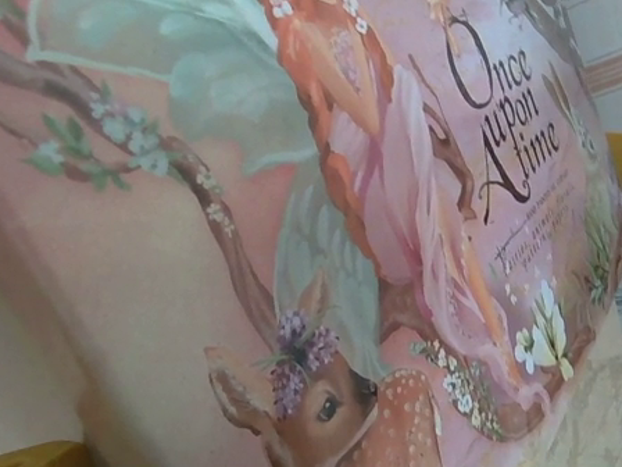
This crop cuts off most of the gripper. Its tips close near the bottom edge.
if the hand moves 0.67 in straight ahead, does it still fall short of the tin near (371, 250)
Yes.
